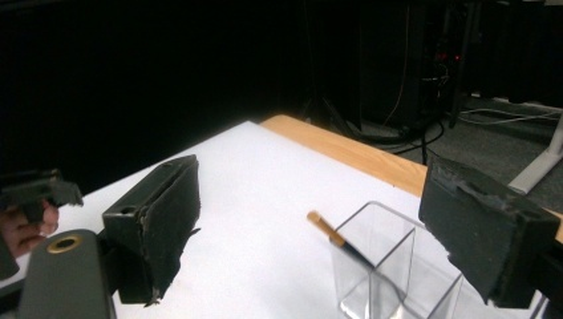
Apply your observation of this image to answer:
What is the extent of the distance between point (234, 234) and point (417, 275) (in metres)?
0.237

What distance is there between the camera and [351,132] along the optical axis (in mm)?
1583

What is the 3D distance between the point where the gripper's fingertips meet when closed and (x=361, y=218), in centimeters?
16.4

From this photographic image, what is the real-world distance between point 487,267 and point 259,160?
492 millimetres

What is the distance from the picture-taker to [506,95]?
1.762 m

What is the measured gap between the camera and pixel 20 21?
0.819 m

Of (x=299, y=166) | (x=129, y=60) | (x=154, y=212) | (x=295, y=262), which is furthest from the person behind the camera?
(x=129, y=60)

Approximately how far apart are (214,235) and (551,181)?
1498 millimetres

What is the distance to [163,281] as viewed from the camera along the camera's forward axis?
0.227ft

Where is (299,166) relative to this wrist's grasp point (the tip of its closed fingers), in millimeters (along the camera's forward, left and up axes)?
(398, -24, -7)

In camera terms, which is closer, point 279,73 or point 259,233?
point 259,233

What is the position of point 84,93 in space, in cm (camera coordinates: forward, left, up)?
(97.4, 66.8, 22.2)

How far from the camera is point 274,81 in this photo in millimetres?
1519

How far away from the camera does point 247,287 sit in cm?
32.6

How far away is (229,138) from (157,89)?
653 mm

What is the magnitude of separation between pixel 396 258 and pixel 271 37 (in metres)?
1.357

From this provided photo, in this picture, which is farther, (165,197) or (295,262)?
(295,262)

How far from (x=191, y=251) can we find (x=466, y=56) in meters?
1.446

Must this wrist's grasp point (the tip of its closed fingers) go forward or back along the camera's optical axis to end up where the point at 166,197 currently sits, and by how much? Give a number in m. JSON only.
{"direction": "back", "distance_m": 0.042}

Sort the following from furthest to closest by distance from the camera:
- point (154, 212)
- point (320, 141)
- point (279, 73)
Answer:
point (279, 73)
point (320, 141)
point (154, 212)

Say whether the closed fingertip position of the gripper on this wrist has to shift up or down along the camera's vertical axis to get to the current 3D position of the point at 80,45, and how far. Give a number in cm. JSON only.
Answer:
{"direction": "up", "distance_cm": 37.1}

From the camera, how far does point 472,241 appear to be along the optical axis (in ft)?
0.233

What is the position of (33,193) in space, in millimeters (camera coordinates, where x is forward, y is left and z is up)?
(306, 264, -37)

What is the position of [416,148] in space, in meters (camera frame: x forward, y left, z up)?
(1.563, -0.735, 0.059)

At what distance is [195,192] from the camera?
8.8 cm

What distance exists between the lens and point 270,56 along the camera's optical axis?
1443 millimetres

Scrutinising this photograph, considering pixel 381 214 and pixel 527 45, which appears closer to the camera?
pixel 381 214
